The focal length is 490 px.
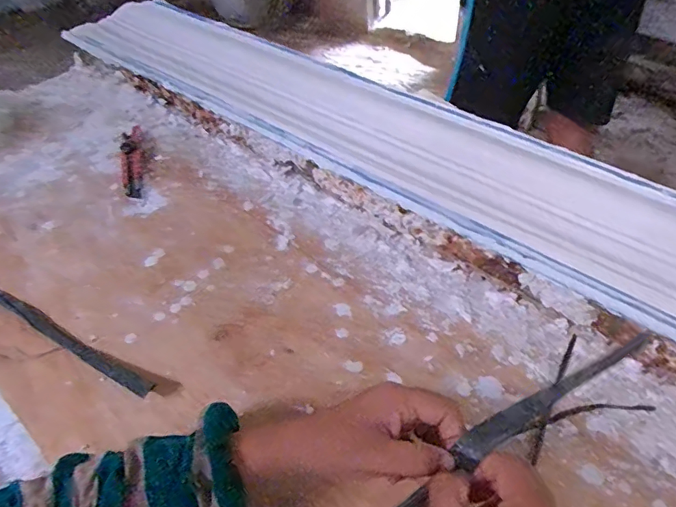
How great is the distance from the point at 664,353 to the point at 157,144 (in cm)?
66.6

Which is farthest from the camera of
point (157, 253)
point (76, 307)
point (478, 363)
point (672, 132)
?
point (672, 132)

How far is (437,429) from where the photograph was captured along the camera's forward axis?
12.27 inches

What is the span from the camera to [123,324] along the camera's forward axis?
0.481 m

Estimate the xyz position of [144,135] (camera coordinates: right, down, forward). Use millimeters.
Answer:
(-284, -173, 712)

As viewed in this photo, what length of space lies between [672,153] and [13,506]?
2416mm

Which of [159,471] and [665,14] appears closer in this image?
[159,471]

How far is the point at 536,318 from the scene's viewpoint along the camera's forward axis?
47.6cm

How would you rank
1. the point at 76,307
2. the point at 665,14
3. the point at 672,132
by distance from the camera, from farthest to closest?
the point at 672,132 > the point at 665,14 > the point at 76,307

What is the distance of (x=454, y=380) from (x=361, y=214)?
23.4 cm

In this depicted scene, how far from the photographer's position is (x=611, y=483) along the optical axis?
373 mm

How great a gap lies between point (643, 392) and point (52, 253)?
0.620m

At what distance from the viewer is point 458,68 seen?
1.143 metres

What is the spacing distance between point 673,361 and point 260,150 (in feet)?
1.693

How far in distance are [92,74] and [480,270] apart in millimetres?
726

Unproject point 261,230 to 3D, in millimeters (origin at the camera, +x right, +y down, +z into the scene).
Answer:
(-90, -27, 572)

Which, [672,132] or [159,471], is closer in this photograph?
[159,471]

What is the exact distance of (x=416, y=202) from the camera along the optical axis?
504 mm

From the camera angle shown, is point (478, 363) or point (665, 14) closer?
point (478, 363)

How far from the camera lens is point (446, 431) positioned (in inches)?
12.23

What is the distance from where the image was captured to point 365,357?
18.03 inches

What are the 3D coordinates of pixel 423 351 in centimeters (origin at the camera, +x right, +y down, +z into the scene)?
(8.1, 9.2, 45.8)

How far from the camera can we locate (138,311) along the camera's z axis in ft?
1.615
